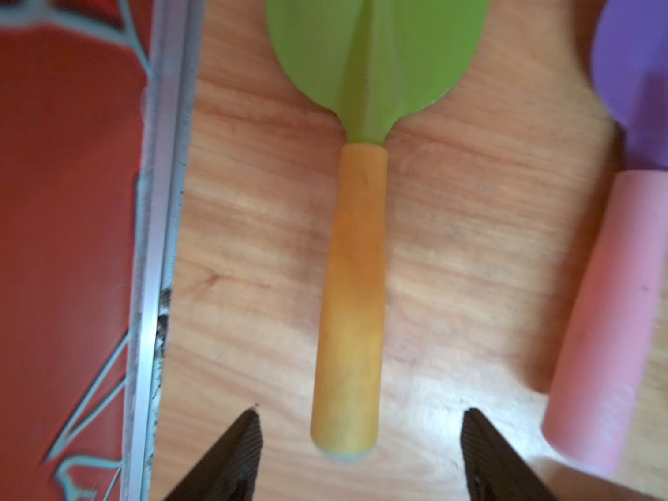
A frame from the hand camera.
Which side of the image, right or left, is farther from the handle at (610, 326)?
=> Left.
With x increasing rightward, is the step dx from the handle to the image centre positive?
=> No.
